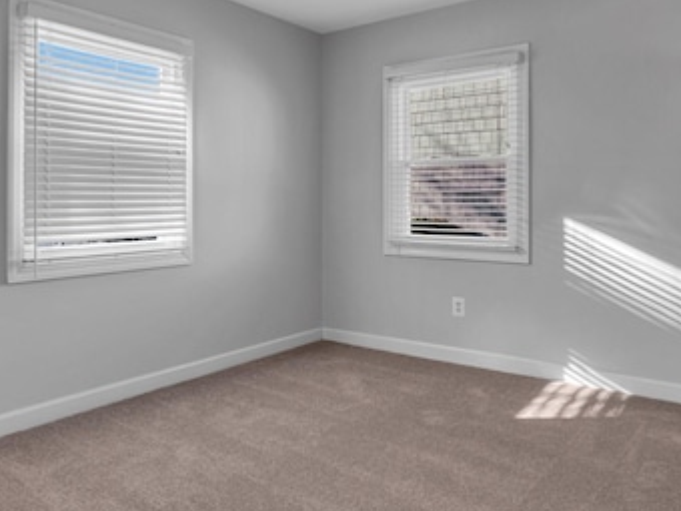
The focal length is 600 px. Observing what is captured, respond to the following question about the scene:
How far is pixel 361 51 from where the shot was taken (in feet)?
14.7

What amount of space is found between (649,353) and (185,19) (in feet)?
11.1

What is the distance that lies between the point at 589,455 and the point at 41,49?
10.5ft

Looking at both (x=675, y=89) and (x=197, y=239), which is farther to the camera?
(x=197, y=239)

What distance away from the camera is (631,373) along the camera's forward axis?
139 inches

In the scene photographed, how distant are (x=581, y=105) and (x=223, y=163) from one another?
7.54 feet

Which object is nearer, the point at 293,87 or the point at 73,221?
the point at 73,221

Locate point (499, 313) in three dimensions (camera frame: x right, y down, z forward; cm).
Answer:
(104, 36, 398)

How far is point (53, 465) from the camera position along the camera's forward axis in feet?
8.58

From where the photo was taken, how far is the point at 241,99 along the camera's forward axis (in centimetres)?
406

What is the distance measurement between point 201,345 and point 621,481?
8.13 feet

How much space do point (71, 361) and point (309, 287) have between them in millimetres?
1988

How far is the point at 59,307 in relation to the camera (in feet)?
10.2

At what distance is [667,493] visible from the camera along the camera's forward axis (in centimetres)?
240

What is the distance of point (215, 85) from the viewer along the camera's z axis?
385cm

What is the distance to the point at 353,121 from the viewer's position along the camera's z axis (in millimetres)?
4573

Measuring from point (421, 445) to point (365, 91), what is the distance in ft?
8.82

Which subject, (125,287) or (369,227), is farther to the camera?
(369,227)

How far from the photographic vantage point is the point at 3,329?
2897mm

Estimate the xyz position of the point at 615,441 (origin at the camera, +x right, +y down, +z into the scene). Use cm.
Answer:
(127, 85, 289)

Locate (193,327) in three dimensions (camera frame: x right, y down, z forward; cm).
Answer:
(-93, 44, 384)

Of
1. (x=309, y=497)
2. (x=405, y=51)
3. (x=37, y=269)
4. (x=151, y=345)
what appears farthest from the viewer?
(x=405, y=51)

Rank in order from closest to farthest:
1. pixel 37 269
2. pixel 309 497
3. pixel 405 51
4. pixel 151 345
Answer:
pixel 309 497 → pixel 37 269 → pixel 151 345 → pixel 405 51
